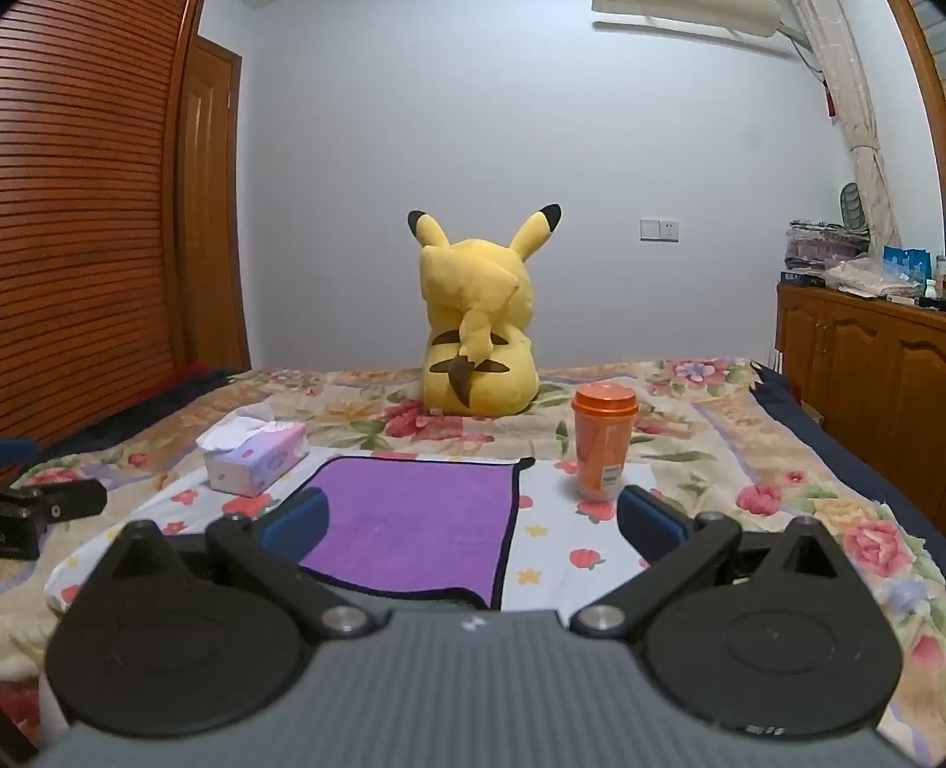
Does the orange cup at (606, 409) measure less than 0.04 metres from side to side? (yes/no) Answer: no
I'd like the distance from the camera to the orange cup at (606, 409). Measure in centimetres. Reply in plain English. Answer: The range from the camera to the orange cup at (606, 409) is 47.9 centimetres.
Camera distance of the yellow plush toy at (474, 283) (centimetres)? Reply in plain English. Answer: The yellow plush toy at (474, 283) sits 78.6 centimetres from the camera.
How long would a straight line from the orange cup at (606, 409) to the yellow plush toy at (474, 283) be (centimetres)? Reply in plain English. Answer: The distance from the orange cup at (606, 409) to the yellow plush toy at (474, 283) is 40.3 centimetres.
